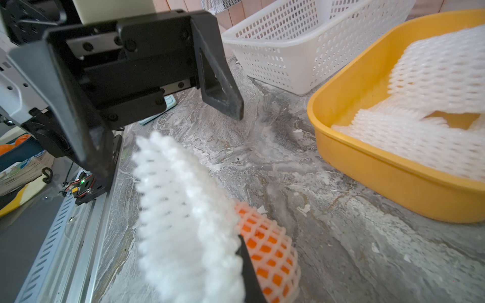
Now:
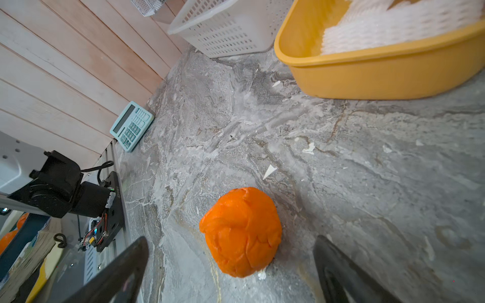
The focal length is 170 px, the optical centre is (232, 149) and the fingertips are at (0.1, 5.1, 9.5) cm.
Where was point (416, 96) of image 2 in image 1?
[420, 212]
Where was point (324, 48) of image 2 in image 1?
[353, 125]
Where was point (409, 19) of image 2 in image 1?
[440, 140]
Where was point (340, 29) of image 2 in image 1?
[373, 116]
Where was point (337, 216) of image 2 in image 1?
[305, 288]
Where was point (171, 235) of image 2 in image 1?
[146, 223]
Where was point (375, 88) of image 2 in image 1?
[385, 186]
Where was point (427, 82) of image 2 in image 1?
[434, 206]
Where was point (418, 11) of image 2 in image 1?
[450, 136]
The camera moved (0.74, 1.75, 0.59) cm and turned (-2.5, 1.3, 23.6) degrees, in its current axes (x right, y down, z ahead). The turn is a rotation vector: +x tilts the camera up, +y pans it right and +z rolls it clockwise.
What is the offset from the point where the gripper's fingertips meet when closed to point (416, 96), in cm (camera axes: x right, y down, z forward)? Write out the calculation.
Match in image 1: (420, 212)
Lens distortion: small, but non-square pixels can throw off triangulation
Estimated depth ≈ 13.9 cm
Right of the camera ≈ 15.1 cm
Down from the camera ≈ -4.1 cm
Offset = (right, down, depth) - fingertips = (15.1, -4.1, 13.9) - (0.1, 5.1, 9.5) = (15.0, -9.2, 4.4) cm
Between the fingers? no
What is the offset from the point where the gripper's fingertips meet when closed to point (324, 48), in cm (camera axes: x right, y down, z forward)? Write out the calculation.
Match in image 1: (353, 125)
Lens distortion: small, but non-square pixels can throw off triangulation
Estimated depth ≈ 17.4 cm
Right of the camera ≈ 9.5 cm
Down from the camera ≈ -9.7 cm
Offset = (right, down, depth) - fingertips = (9.5, -9.7, 17.4) - (0.1, 5.1, 9.5) = (9.4, -14.8, 7.9) cm
Between the fingers? no
